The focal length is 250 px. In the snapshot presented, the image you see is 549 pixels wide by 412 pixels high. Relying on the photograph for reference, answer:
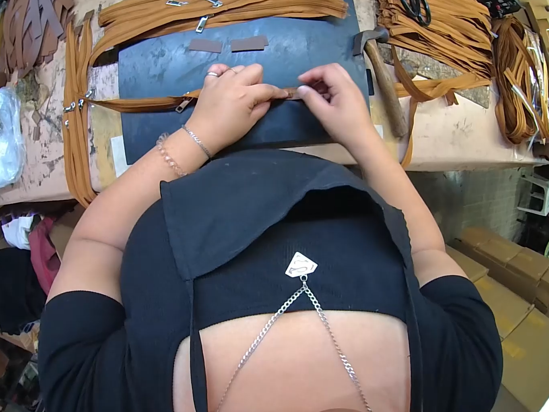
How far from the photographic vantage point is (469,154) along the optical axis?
47.2 cm

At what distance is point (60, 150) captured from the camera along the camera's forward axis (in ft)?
1.05

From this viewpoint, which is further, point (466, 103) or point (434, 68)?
point (466, 103)

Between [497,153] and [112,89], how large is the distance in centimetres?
93.9

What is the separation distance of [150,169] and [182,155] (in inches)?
1.70

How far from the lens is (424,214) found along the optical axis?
1.025ft

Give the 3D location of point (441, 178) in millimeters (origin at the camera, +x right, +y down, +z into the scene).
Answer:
(1123, -179, 1382)

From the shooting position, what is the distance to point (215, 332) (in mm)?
155

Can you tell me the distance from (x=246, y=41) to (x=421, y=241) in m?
0.39

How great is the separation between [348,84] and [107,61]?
0.39 metres

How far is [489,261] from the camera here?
1169 mm

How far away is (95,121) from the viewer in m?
0.32

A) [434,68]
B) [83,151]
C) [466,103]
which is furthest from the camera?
[466,103]

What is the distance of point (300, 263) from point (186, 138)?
0.21m

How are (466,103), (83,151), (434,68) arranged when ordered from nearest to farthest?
(83,151)
(434,68)
(466,103)

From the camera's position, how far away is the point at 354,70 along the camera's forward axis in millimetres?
344

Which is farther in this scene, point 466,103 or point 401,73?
point 466,103

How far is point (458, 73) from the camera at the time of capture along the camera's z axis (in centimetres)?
39.5

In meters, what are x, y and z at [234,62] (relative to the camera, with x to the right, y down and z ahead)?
(-0.060, -0.214, 0.322)

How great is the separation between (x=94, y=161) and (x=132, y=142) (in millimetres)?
96

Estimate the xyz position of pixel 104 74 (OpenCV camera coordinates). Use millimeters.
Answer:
(-289, -220, 302)

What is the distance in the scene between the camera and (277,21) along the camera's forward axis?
31.3 cm
